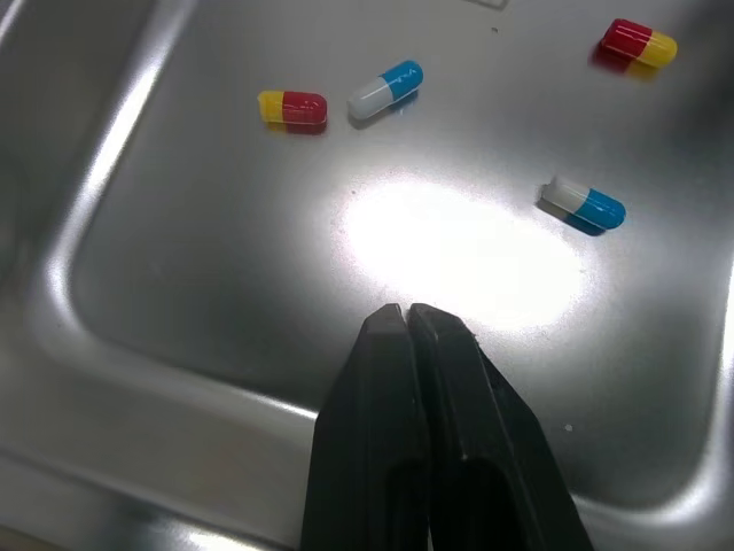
farther target (the point at <38, 476>, the red-yellow capsule @ <293, 106>) = The red-yellow capsule @ <293, 106>.
the blue-white capsule @ <387, 91> depth estimate = 4.5 in.
lens-to-point at <627, 495> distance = 3.9 in.
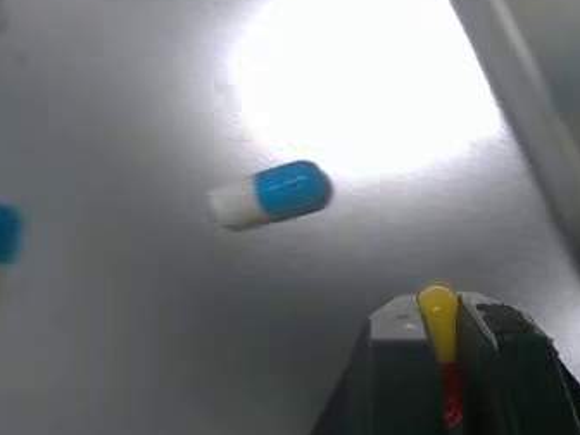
the point at <182, 294> depth estimate = 5.0 in.
lens-to-red-yellow capsule @ <437, 302> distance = 3.9 in.
